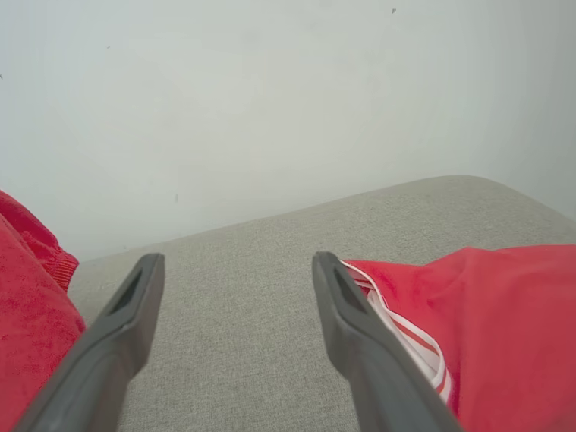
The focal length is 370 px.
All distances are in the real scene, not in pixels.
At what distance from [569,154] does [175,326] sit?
71.6 cm

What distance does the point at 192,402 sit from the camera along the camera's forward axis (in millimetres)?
242

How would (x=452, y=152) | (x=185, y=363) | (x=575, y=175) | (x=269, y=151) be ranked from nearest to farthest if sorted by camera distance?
(x=185, y=363) < (x=269, y=151) < (x=452, y=152) < (x=575, y=175)

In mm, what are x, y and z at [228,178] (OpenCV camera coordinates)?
(-95, -61, 593)

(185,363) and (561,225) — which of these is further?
(561,225)

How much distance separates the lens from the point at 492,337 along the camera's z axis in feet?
0.72

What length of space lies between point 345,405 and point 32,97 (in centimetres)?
54.9

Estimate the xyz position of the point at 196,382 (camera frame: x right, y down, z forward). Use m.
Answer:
(-0.063, 0.116, 0.254)

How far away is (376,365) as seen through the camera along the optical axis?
7.8 cm

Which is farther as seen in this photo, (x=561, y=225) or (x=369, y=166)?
(x=369, y=166)

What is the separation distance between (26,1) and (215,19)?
0.795ft

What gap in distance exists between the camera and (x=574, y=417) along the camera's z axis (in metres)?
0.19

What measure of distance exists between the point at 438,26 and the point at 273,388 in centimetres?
53.5

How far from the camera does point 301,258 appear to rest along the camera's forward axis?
0.37m

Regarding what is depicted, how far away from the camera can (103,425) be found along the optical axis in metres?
0.06

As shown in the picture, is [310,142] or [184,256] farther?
[310,142]

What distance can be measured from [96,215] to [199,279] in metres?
0.32

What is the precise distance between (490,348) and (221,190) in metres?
0.46

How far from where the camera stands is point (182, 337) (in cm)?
29.2

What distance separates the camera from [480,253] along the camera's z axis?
0.29m

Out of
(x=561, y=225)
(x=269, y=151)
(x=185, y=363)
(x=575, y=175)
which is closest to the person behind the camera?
(x=185, y=363)

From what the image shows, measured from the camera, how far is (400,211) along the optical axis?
433 mm

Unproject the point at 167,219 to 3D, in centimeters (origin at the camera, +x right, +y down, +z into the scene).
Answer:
(-20.1, 0.5, 60.7)
